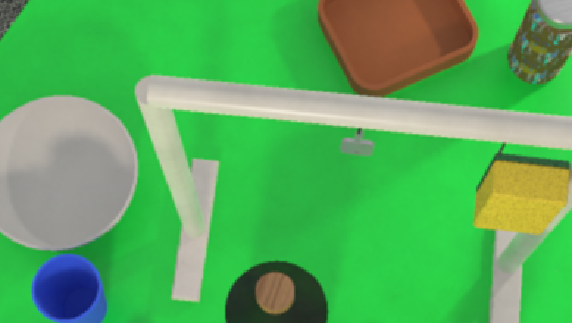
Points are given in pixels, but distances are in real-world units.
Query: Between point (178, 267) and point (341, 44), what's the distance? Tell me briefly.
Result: roughly 32.3 cm
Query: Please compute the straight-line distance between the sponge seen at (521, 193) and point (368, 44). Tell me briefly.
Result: 44.3 cm
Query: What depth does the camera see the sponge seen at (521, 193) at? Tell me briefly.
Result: 80.5 cm.
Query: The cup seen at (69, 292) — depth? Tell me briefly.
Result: 110.7 cm.
